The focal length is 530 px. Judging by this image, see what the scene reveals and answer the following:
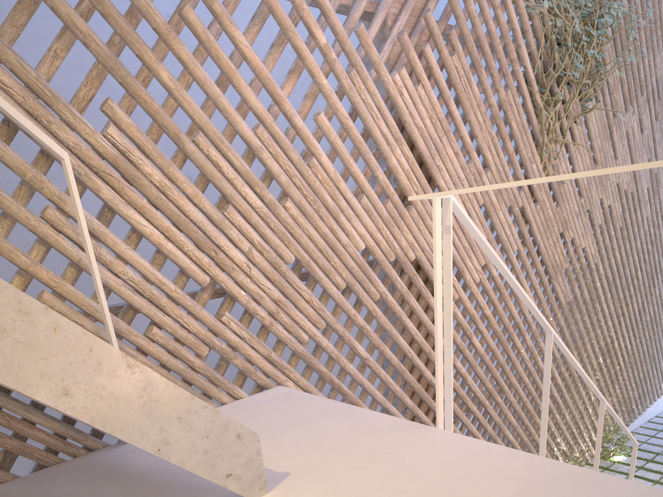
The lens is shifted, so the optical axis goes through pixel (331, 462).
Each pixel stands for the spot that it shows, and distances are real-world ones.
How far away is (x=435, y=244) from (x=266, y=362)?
704 millimetres

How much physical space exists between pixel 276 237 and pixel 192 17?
20.5 inches

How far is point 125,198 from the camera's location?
1.24m

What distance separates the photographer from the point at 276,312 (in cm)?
161

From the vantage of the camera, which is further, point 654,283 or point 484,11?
point 654,283

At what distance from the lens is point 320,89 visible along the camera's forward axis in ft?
5.13

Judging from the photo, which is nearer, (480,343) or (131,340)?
(131,340)

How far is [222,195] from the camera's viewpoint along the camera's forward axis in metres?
1.42

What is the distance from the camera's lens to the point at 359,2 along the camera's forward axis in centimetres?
165

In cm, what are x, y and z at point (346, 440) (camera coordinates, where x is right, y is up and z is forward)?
(3, 5, 120)

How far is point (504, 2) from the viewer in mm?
2098

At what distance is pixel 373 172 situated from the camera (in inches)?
70.4

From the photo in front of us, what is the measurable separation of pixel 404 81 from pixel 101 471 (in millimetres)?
1622

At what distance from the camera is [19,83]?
1.04 metres

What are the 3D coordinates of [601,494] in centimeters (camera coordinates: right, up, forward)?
(44, -5, 87)

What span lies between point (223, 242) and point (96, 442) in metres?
0.62

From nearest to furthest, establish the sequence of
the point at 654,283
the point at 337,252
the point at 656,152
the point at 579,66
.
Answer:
the point at 337,252 < the point at 579,66 < the point at 656,152 < the point at 654,283

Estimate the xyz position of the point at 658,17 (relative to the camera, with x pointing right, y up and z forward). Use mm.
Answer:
(1937, 2637, 3152)

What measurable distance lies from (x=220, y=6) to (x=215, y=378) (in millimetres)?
890

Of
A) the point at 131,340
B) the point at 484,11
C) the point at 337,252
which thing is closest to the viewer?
the point at 131,340

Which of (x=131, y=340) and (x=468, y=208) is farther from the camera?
(x=468, y=208)

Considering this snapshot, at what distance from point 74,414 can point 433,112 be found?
1.83 meters

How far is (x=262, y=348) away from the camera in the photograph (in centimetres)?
160
